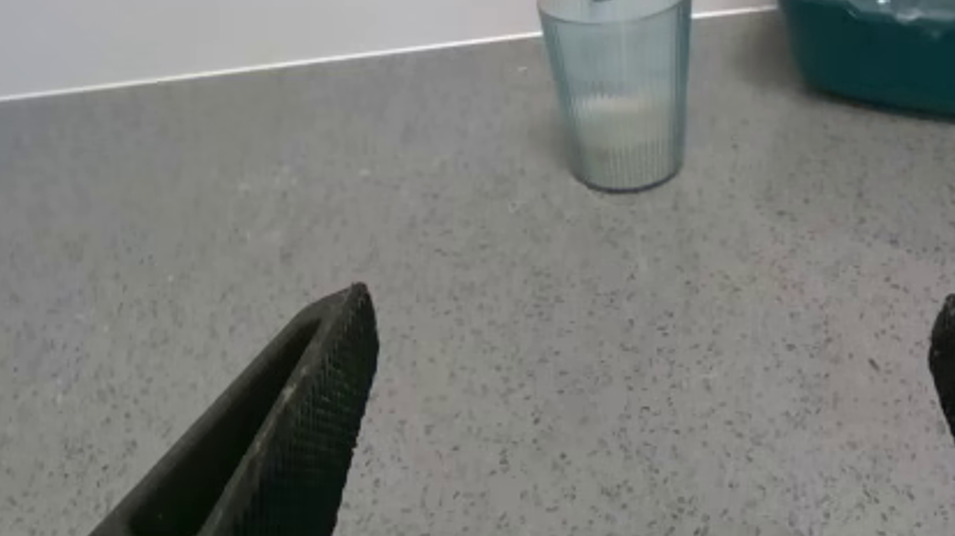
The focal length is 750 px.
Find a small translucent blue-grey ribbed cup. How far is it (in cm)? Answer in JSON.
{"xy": [639, 125], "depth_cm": 42.0}
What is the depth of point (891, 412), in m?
0.321
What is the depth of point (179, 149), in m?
0.561
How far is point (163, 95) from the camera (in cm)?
63.2
